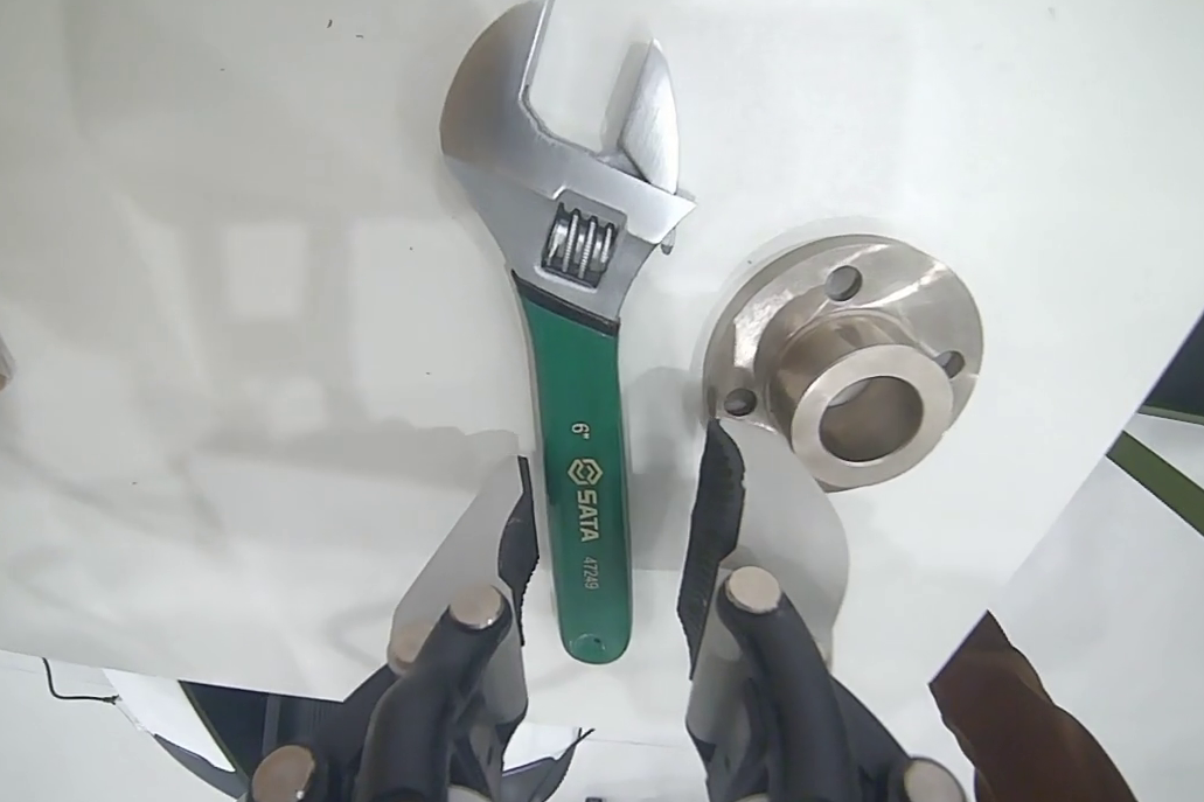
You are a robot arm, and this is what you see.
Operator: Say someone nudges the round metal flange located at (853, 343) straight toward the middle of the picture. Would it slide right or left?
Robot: Left
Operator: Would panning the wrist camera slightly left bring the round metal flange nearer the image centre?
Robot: No
